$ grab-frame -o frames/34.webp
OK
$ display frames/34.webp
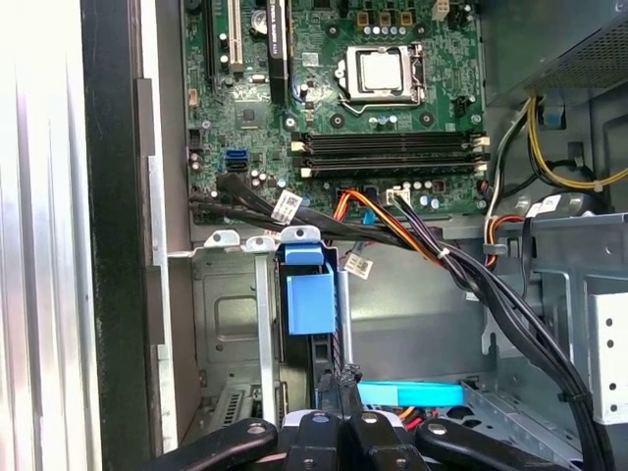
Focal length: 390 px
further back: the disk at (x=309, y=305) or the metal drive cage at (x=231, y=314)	The metal drive cage
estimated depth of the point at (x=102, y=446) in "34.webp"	6 inches
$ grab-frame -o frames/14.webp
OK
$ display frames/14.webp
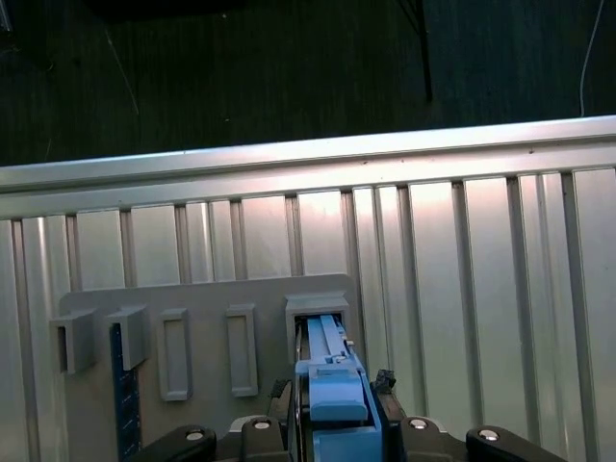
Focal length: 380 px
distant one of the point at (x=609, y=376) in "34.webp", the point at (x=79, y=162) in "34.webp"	The point at (x=79, y=162) in "34.webp"
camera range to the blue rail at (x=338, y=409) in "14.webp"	5 inches
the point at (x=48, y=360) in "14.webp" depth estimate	10 inches
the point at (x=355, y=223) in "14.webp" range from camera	11 inches
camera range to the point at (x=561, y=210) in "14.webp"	11 inches
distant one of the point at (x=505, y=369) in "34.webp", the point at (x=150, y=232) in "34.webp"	The point at (x=505, y=369) in "34.webp"
